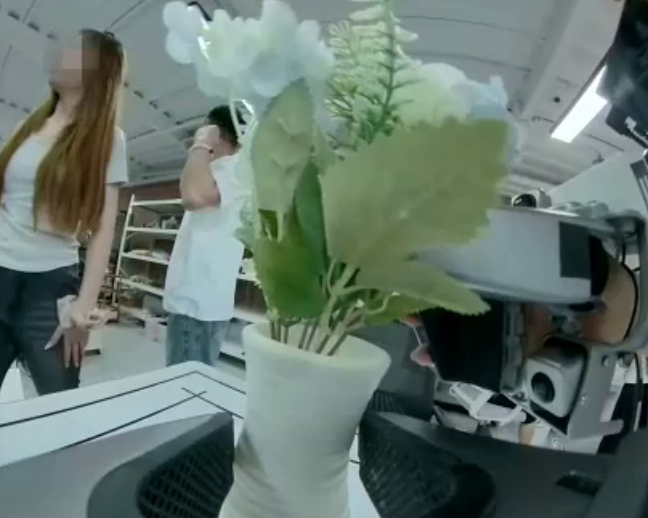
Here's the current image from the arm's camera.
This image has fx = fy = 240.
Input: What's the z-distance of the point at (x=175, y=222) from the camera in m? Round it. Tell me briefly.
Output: Close to 3.2m.
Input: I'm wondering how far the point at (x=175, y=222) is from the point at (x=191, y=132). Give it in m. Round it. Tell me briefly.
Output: About 1.3m apart.
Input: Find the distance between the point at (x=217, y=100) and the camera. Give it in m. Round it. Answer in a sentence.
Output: The point at (x=217, y=100) sits about 2.3m away.
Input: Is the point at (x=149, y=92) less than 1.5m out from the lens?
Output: Nope
